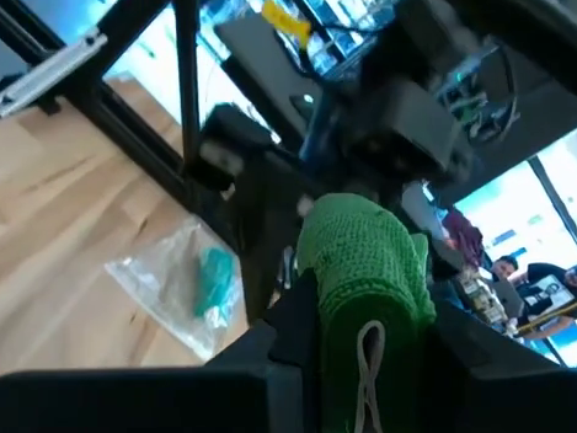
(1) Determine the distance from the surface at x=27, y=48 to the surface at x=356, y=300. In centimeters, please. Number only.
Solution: 61.8
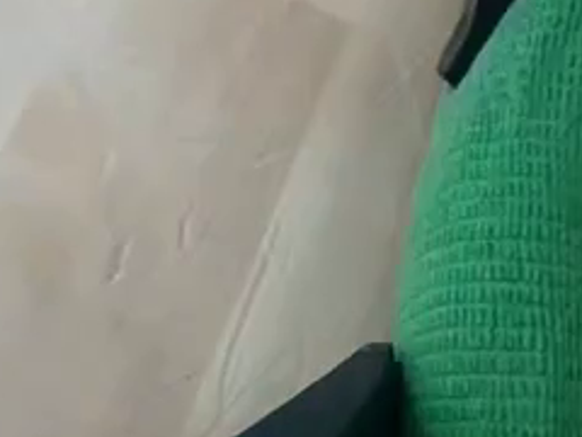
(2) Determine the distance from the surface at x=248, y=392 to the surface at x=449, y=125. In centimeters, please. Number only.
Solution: 5.2
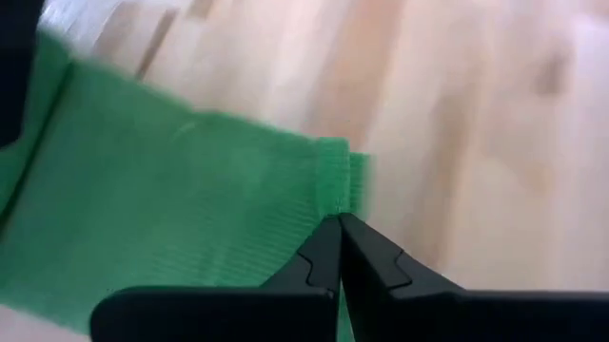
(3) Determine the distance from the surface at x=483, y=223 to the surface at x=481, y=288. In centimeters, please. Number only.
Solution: 2.8
